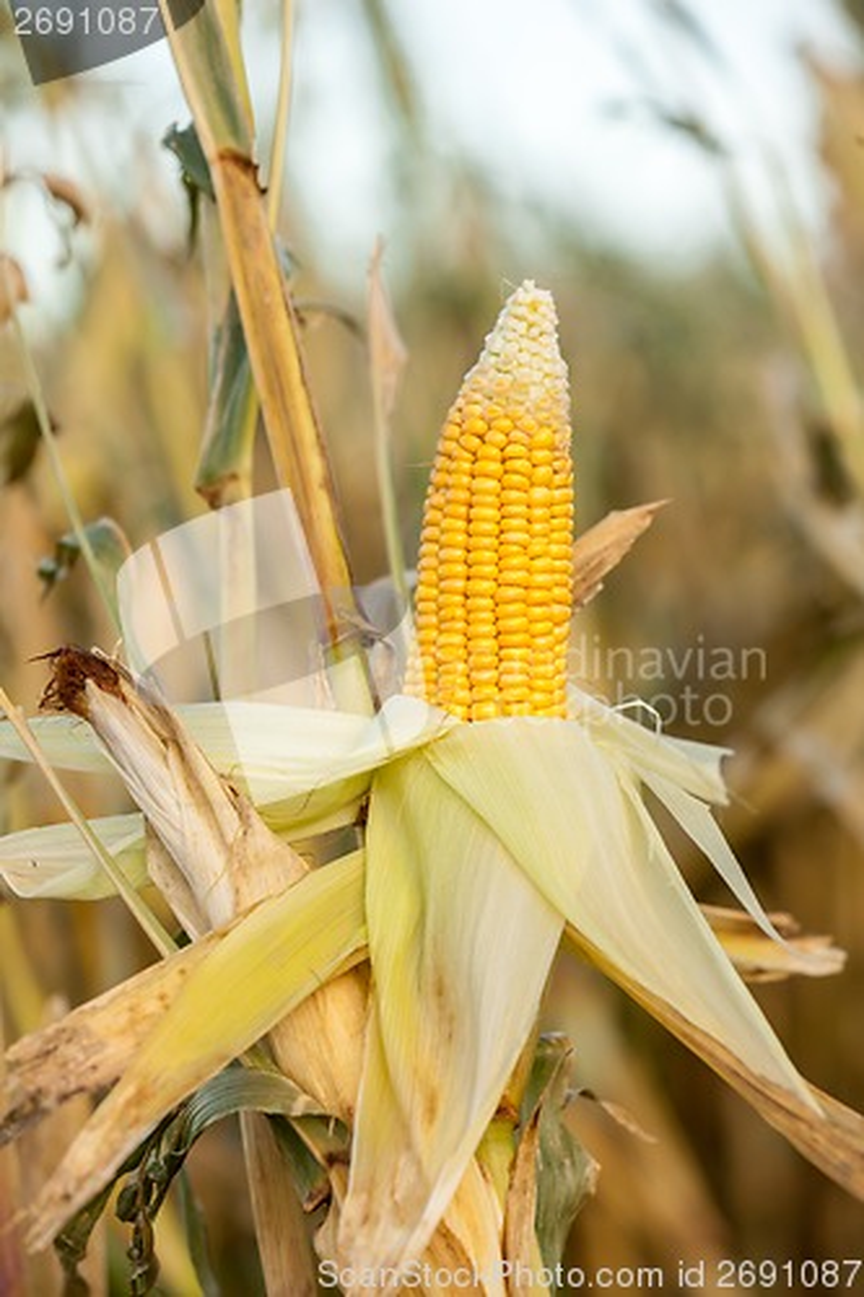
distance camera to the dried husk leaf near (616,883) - 70.2 centimetres
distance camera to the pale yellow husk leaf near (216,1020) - 66.8 centimetres
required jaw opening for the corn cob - 4.7 centimetres
